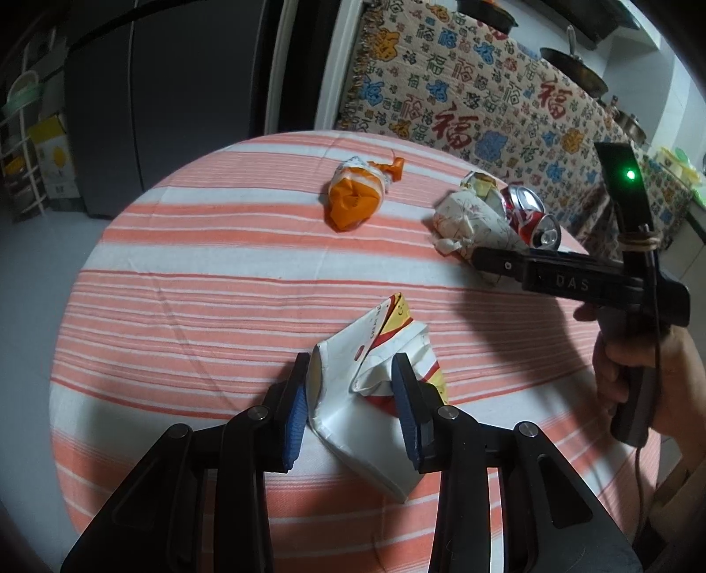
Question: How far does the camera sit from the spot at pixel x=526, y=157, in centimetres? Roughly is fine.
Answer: 61 centimetres

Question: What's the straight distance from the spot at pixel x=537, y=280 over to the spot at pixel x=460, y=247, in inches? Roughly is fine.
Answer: 3 inches

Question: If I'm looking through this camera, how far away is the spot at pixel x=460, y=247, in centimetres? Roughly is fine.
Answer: 21 centimetres

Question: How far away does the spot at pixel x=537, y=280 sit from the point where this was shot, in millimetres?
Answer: 131 millimetres

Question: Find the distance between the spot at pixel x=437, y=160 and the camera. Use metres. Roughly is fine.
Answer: 0.38 metres

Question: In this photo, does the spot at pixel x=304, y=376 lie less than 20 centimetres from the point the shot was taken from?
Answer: Yes

